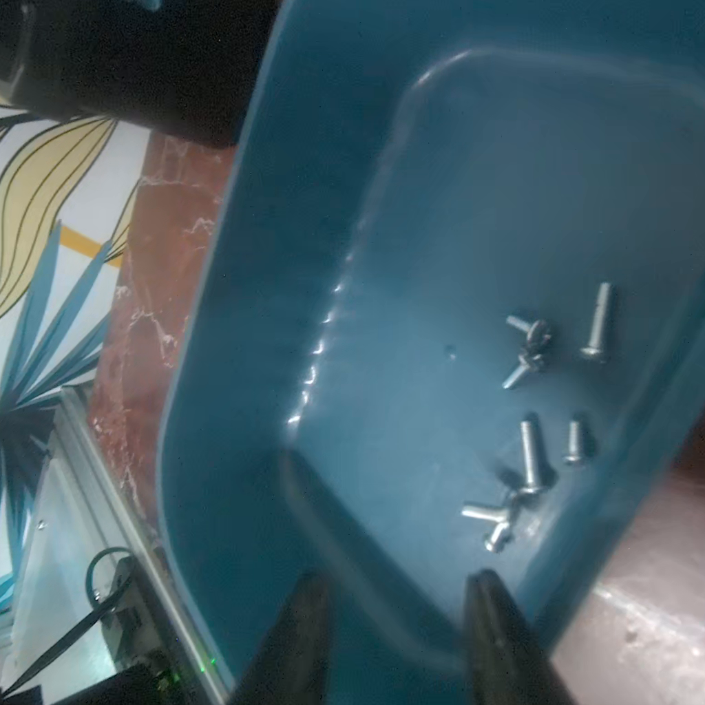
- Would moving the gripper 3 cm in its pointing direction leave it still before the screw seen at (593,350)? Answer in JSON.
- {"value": true}
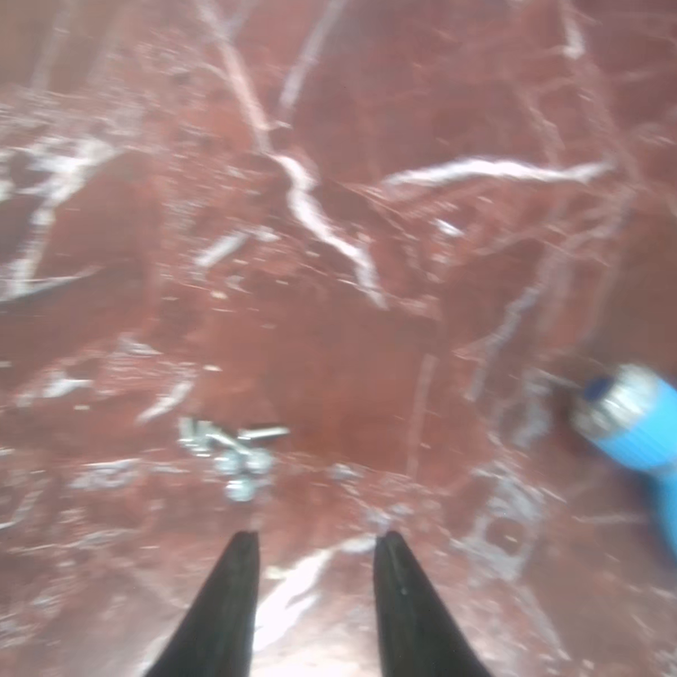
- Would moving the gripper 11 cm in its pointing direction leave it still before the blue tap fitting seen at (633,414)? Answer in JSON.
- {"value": false}
